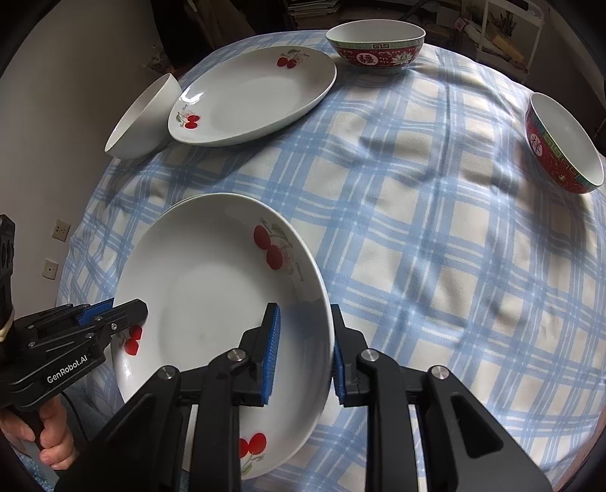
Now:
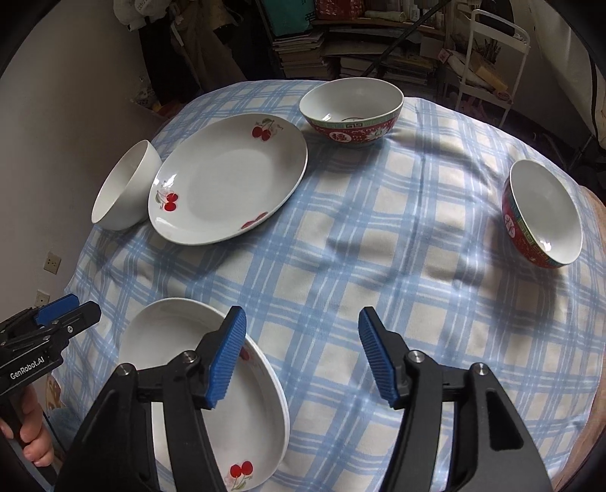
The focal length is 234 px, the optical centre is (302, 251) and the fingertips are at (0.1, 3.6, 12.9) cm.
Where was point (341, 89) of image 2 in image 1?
[365, 26]
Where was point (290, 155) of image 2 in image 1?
[318, 75]
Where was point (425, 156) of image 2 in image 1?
[449, 85]
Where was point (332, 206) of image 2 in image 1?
[364, 108]
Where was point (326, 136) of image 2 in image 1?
[353, 59]
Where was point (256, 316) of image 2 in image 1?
[283, 211]
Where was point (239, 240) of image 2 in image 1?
[266, 141]
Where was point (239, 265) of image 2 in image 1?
[265, 160]
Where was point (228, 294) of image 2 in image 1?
[252, 191]
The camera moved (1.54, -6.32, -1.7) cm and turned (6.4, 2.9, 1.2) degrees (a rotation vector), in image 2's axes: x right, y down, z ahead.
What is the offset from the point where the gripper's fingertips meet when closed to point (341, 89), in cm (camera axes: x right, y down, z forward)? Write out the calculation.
Same point in image 1: (365, 26)
Lens distortion: too large to triangulate
Depth by eye ≈ 24.0 cm
Right of the camera ≈ 5.0 cm
Down from the camera ≈ -20.4 cm
From the fingertips = (right, down, depth) − fingertips = (5.0, -20.4, 24.0) − (0.1, 3.6, 12.9) = (4.9, -24.0, 11.1) cm
Between the fingers? no
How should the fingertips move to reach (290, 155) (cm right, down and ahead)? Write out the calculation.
Same point in image 1: (318, 75)
Lens distortion: too large to triangulate
Depth by eye ≈ 23.8 cm
Right of the camera ≈ -1.2 cm
Down from the camera ≈ -10.4 cm
From the fingertips = (right, down, depth) − fingertips = (-1.2, -10.4, 23.8) − (0.1, 3.6, 12.9) = (-1.3, -14.0, 10.9) cm
Between the fingers? no
